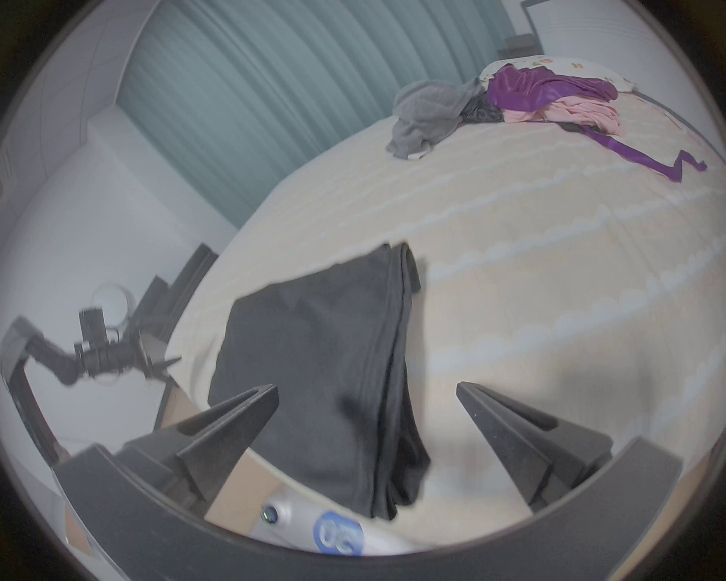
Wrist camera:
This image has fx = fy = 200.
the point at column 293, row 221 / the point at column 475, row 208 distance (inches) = 16.6
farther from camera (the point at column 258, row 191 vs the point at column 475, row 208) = point at column 258, row 191
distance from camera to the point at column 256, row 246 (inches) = 21.6
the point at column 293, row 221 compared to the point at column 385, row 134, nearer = point at column 293, row 221
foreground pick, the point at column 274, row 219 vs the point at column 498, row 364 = point at column 498, row 364
